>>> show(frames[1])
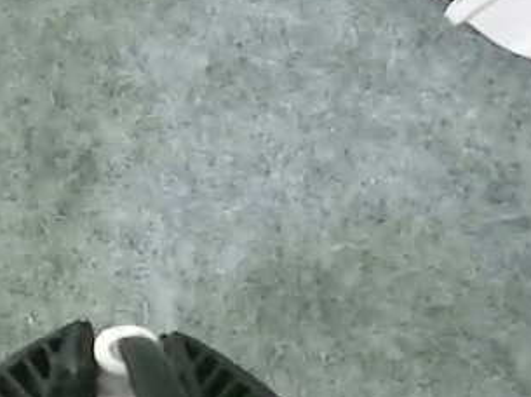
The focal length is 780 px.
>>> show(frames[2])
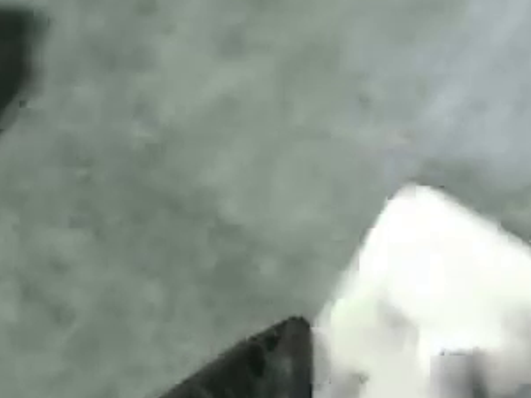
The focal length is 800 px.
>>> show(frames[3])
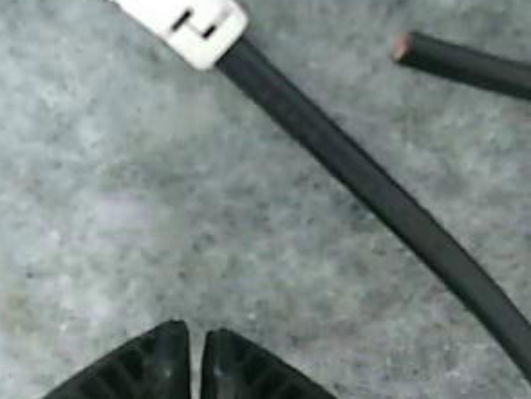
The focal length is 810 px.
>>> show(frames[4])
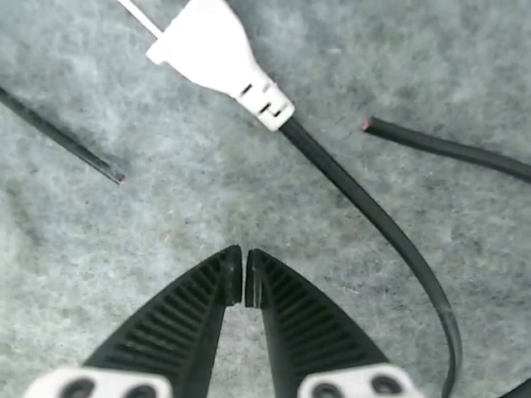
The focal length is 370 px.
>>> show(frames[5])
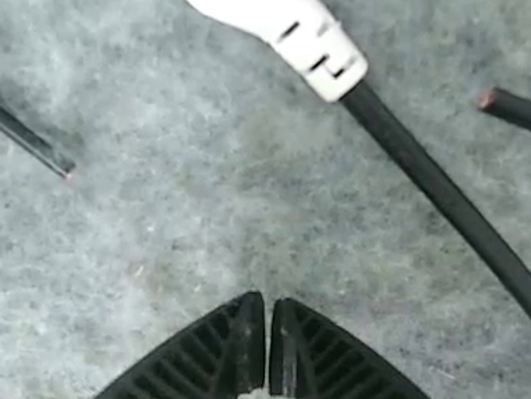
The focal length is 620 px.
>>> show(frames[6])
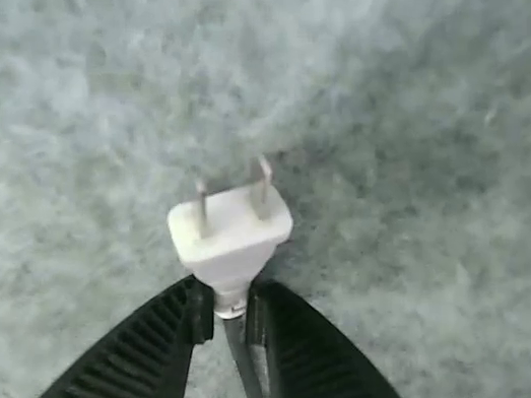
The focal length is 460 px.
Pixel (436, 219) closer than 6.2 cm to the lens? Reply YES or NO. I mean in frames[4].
NO
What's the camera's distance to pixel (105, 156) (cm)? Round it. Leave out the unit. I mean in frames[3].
12
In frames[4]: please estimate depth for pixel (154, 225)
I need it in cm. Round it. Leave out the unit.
12
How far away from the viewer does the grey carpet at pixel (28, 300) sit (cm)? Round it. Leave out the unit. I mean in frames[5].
13
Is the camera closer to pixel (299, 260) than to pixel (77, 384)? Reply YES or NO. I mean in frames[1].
NO
